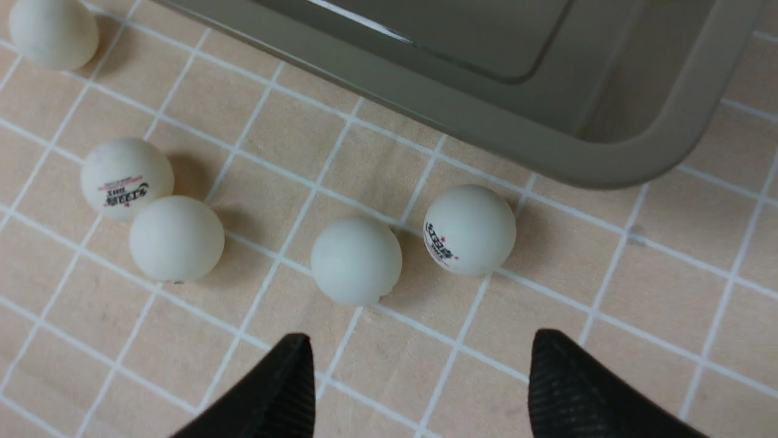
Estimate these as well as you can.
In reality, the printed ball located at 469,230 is 39 mm wide.
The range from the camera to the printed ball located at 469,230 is 222 mm.
